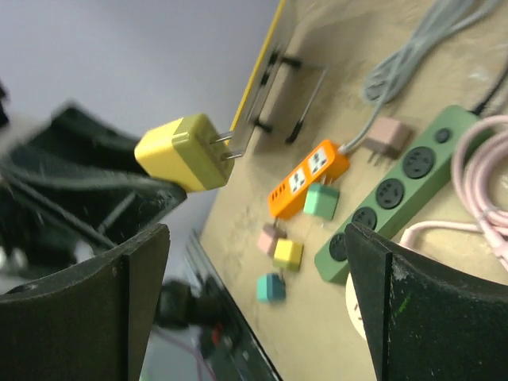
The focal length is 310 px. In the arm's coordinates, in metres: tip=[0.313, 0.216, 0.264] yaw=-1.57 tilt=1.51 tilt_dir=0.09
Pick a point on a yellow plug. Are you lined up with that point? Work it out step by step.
Yellow plug: at (184, 152)
Where the gripper would land, going straight down: (495, 300)
Error right in the image ≈ -0.017 m
Error up in the image ≈ 0.042 m
Image right, in the arm's axes = (cos(yaw), sin(yaw)) = (cos(-1.57), sin(-1.57)) = (0.001, -1.000)
Image up, in the arm's axes = (-sin(yaw), cos(yaw)) = (1.000, 0.001)
Move = error right × image right + error up × image up = -0.017 × (0.001, -1.000) + 0.042 × (1.000, 0.001) = (0.042, 0.017) m
Goal = tip + move = (0.313, 0.216) + (0.042, 0.017) = (0.355, 0.233) m
Distance to move = √(0.042² + 0.017²) = 0.045 m
Lined up (within 0.02 m)? 0.045 ≥ 0.02, so no
